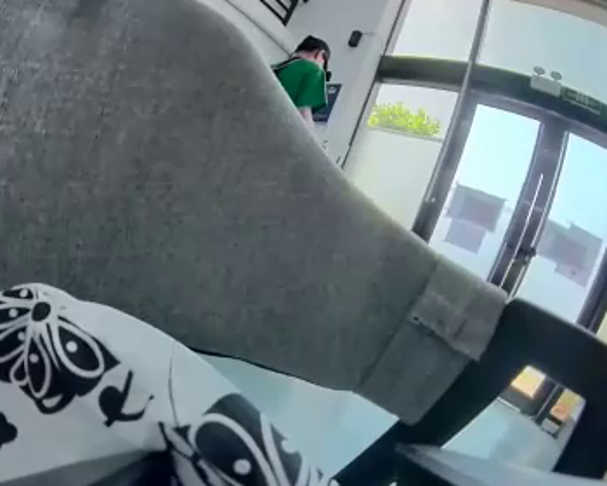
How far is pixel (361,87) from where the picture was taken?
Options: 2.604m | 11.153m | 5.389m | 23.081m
2.604m
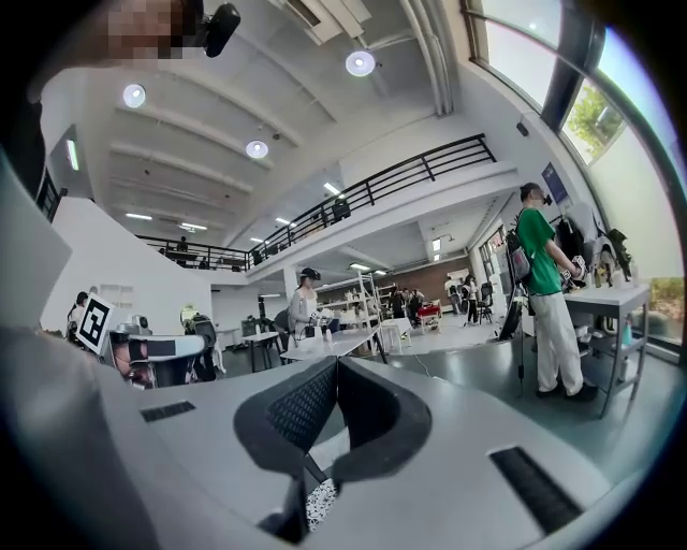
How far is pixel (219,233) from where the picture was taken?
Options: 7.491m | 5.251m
7.491m
